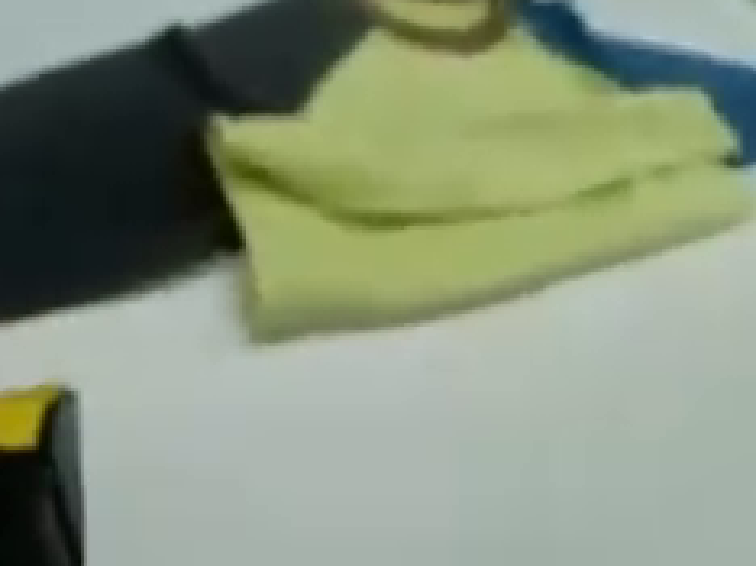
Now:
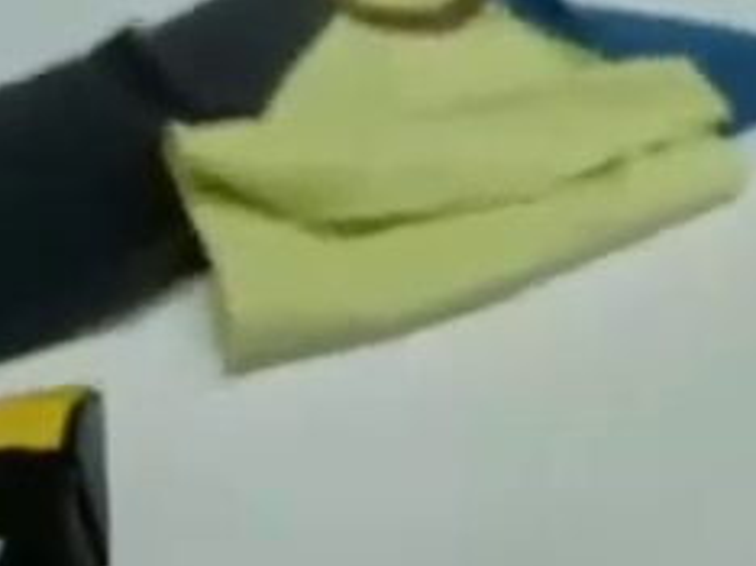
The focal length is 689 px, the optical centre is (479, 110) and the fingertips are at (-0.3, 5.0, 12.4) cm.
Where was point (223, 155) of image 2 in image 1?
[261, 146]
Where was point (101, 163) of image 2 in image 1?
[145, 145]
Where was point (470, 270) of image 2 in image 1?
[485, 270]
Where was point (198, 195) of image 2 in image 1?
[236, 181]
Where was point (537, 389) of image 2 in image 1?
[541, 384]
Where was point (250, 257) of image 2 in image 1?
[278, 239]
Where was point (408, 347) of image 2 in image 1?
[425, 337]
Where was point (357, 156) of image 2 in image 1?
[384, 158]
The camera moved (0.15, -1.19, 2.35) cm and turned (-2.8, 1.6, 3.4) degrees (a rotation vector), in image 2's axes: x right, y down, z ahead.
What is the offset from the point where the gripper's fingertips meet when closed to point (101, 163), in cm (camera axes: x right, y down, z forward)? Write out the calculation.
Match in image 1: (145, 145)
Lens distortion: large, but it has little effect on this depth
Without the rotation = (145, 145) rotated by (2.8, -1.6, -3.4) degrees = (123, 132)
Parallax in y = 132 − 163 = -31 px
Pixels from centre = 132 − 110 = 22 px
Depth = (focal length × move down − pixels from centre × move ahead) / parallax = (689 × (-1.19) − 22 × 2.35) / (-31) = (-819.91 − 51.7) / (-31) = -871.61 / (-31) = 28.1 cm
Right of the camera ≈ -17.3 cm
Down from the camera ≈ 2.4 cm
From the fingertips = (right, down, depth) − fingertips = (-17.3, 2.4, 28.1) − (-0.3, 5.0, 12.4) = (-17.0, -2.6, 15.7) cm
Is that point where the fingertips would close? no
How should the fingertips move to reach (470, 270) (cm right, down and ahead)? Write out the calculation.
Match in image 1: (485, 270)
Lens distortion: small
Without the rotation = (485, 270) rotated by (2.8, -1.6, -3.4) degrees = (474, 235)
Parallax in y = 235 − 270 = -35 px
Pixels from centre = 235 − 110 = 125 px
Depth = (focal length × move down − pixels from centre × move ahead) / parallax = (689 × (-1.19) − 125 × 2.35) / (-35) = (-819.91 − 293.75) / (-35) = -1113.66 / (-35) = 31.8 cm
Right of the camera = (x − centre x) × depth / focal length = (470 − 479) × 31.8 / 689 = -0.4 cm
Down from the camera = (y − centre y) × depth / focal length = (270 − 110) × 31.8 / 689 = 7.4 cm
From the fingertips = (right, down, depth) − fingertips = (-0.4, 7.4, 31.8) − (-0.3, 5.0, 12.4) = (-0.1, 2.4, 19.4) cm
Is that point where the fingertips would close? no
